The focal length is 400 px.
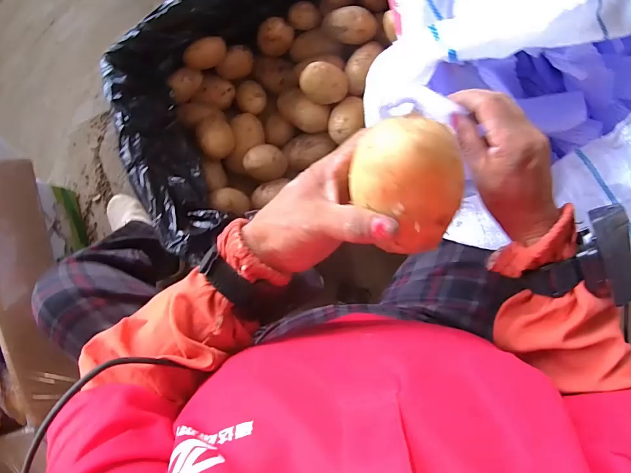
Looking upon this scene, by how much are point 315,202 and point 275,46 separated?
1.759 ft

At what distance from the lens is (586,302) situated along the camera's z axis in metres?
0.24

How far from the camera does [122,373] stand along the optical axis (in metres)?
0.26

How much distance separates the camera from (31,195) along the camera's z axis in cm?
55.6

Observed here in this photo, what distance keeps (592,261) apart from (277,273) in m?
0.23

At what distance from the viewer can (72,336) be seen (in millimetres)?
362

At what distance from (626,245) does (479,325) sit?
220 mm

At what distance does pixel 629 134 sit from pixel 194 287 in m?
0.45

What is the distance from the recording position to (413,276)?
478 mm

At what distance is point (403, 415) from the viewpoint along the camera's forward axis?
192 millimetres

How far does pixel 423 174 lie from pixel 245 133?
1.699 feet

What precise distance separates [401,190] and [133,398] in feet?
0.72

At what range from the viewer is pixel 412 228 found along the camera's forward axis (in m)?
0.23

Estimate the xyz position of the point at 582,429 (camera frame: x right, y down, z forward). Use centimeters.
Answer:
(17.1, 11.9, 18.9)

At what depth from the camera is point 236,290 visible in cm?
27.5

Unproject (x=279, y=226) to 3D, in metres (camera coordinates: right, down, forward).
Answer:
(-0.023, -0.007, 0.257)

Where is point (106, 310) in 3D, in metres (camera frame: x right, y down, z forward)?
(-0.227, 0.077, 0.384)

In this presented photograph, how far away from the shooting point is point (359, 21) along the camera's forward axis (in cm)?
54.6
